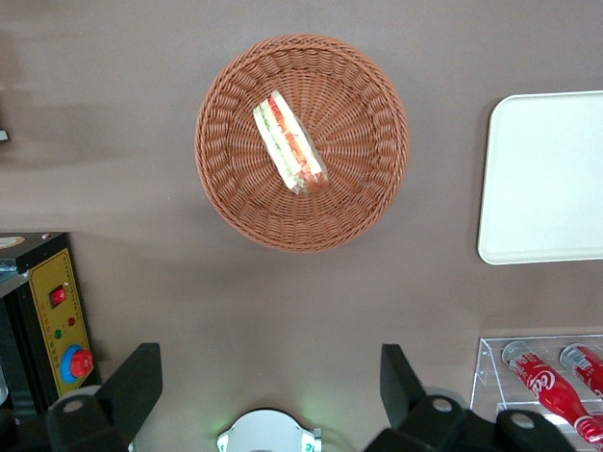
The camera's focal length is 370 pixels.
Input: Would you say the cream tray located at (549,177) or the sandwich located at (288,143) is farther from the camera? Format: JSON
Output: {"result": "cream tray"}
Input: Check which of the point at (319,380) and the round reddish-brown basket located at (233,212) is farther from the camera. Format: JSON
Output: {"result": "point at (319,380)"}
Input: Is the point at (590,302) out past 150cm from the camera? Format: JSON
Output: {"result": false}
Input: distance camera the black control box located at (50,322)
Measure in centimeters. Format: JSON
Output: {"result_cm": 54.5}
